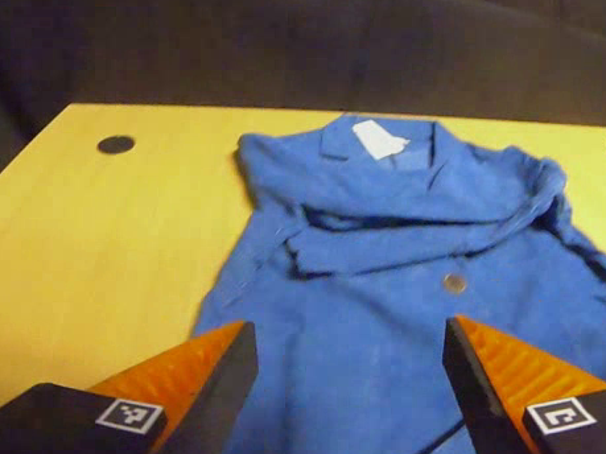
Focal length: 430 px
Estimate, in the real 3D scene, the distance from pixel (386, 413) to pixel (280, 271). -> 15.8 cm
Measured from the camera, is pixel (115, 316) farther than pixel (531, 147)? (Y/N) -> N
how far is it pixel (527, 4) to pixel (361, 263) -> 58.3 cm
i need the depth for pixel (280, 271) -> 35.2 cm
depth check: pixel (386, 413) beyond pixel (361, 263)? (Y/N) -> N
